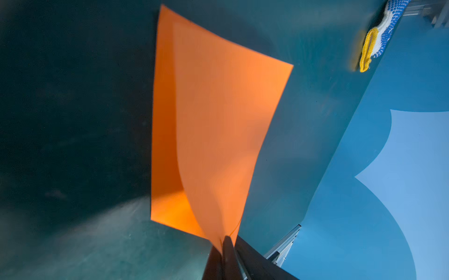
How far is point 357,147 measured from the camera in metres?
0.491

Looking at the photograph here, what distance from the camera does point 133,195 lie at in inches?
3.52

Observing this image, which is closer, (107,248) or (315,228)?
(107,248)

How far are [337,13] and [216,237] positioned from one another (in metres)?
0.237

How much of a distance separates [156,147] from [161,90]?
29 millimetres

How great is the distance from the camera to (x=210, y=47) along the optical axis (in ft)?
0.278

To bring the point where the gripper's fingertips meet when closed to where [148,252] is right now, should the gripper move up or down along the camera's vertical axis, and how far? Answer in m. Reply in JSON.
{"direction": "down", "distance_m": 0.019}

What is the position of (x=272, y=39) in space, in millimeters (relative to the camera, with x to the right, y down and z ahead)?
(36, -75, 114)

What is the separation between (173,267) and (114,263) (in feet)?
0.199

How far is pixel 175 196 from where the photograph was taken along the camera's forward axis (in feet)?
0.352

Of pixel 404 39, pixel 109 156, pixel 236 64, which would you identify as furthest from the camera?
pixel 404 39

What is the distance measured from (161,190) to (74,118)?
0.056 meters

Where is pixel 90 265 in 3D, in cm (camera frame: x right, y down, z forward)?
(-7.5, 6.1, 8.8)

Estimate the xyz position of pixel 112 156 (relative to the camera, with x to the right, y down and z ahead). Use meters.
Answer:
(-0.052, 0.003, 0.074)

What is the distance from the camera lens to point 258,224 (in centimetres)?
26.2

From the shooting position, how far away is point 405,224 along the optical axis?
43.3 centimetres

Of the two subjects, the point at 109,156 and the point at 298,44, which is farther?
the point at 298,44

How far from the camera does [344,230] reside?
51.1 cm

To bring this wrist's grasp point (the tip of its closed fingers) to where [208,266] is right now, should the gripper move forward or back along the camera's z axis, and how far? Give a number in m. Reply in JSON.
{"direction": "back", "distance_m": 0.024}

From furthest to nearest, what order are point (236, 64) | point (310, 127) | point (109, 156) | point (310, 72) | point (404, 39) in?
1. point (404, 39)
2. point (310, 127)
3. point (310, 72)
4. point (236, 64)
5. point (109, 156)

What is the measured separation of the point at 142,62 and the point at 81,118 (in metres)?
0.032

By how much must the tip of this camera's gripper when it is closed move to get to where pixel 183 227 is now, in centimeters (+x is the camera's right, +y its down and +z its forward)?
(-3.1, 0.9, 3.4)

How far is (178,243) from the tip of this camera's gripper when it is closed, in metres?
0.060

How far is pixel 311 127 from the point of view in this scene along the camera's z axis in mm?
256

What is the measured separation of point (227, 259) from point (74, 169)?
0.077 meters

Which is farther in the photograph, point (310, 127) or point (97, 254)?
point (310, 127)

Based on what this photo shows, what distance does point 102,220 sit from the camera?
83 millimetres
